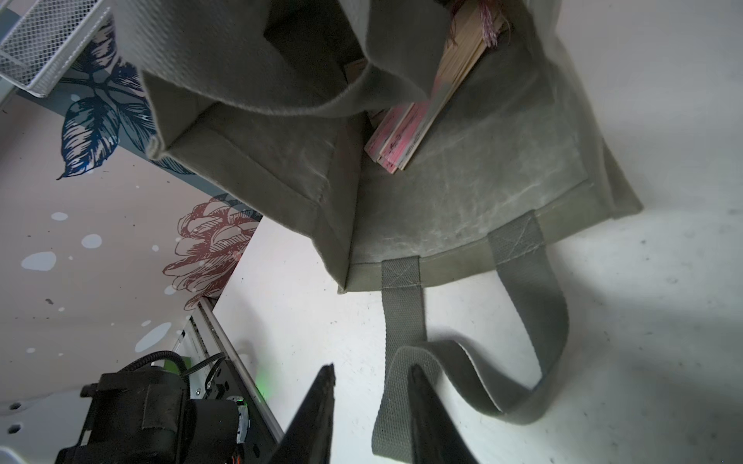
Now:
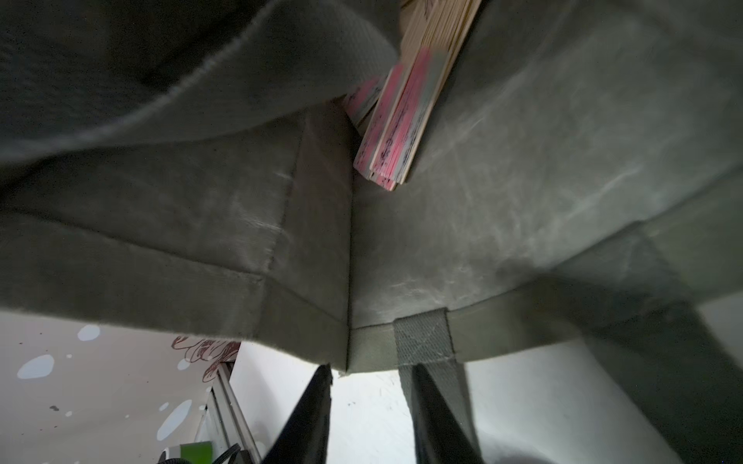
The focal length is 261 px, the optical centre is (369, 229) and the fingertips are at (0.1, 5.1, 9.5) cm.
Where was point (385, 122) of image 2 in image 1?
[397, 122]
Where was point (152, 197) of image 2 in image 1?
[264, 138]
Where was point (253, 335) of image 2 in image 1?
[312, 235]
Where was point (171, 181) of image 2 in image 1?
[272, 131]
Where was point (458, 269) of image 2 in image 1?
[432, 232]
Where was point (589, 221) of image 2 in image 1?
[512, 208]
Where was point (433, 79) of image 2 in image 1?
[438, 101]
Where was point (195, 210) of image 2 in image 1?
[283, 153]
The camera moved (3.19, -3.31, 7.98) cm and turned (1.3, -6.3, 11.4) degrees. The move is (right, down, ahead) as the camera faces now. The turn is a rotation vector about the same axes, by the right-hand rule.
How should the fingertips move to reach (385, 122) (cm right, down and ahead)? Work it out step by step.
Same point in image 1: (397, 122)
Lens distortion: small, but non-square pixels can throw off triangulation
Depth by eye ≈ 24.9 cm
Right of the camera ≈ 1.5 cm
Down from the camera ≈ -9.6 cm
From the fingertips = (right, down, depth) − fingertips = (1.5, -9.6, 24.9) − (0.1, 5.1, 9.5) = (1.4, -14.7, 15.4) cm
Would closing now pinch that exact spot? no
